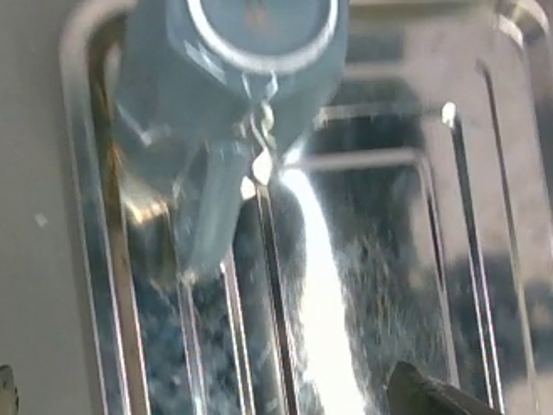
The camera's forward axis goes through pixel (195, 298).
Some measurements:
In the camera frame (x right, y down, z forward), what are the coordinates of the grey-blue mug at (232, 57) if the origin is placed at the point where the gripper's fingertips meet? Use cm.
[1.0, -9.0, 4.5]
